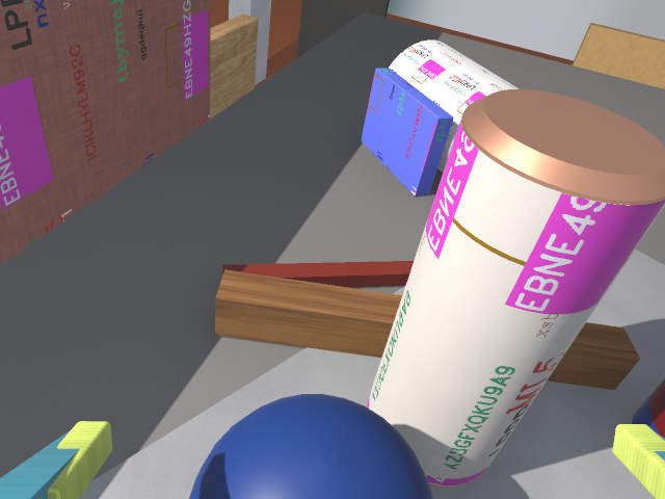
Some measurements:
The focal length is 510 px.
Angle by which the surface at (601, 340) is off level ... 0°
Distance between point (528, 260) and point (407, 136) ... 23.8 cm
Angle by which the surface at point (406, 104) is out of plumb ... 0°
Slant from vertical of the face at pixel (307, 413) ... 65°
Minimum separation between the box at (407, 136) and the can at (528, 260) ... 15.1 cm
